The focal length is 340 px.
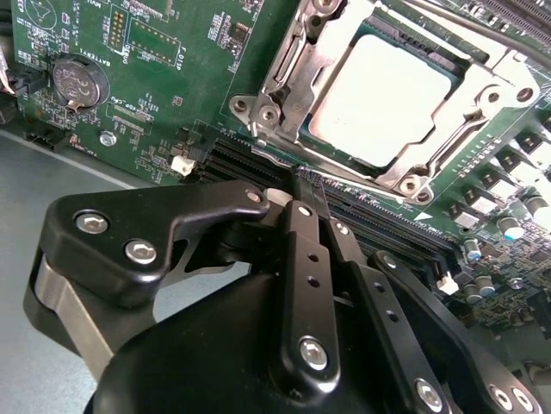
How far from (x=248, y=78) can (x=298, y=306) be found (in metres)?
0.098

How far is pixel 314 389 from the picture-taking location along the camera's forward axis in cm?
6.0

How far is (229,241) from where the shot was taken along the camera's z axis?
0.113m

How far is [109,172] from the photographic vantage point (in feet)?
0.571

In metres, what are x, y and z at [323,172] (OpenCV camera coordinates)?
(0.023, -0.015, 0.159)

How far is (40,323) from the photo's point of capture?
0.259 ft

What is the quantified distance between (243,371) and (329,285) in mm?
33

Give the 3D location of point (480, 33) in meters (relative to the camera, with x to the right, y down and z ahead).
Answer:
(0.070, -0.058, 0.114)

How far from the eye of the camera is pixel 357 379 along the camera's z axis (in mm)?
72

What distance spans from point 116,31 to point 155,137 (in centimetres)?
4.7

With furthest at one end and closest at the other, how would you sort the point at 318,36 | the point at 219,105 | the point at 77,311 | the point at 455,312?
the point at 455,312 → the point at 219,105 → the point at 318,36 → the point at 77,311

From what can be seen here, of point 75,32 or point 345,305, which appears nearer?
point 345,305

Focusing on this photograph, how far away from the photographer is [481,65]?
118 mm

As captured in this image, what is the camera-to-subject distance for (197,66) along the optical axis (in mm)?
137

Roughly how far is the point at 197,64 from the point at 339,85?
57 mm

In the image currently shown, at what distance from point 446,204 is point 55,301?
0.159 meters

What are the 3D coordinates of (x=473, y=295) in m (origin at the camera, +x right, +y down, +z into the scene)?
(0.111, 0.051, 0.189)

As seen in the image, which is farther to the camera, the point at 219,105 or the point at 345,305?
the point at 219,105

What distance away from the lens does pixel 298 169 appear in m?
0.158

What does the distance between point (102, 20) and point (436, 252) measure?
18.7 cm

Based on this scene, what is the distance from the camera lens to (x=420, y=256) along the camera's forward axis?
0.598 feet

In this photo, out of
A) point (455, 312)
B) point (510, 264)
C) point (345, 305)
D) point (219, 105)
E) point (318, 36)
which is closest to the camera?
point (345, 305)

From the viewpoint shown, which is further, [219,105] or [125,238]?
[219,105]
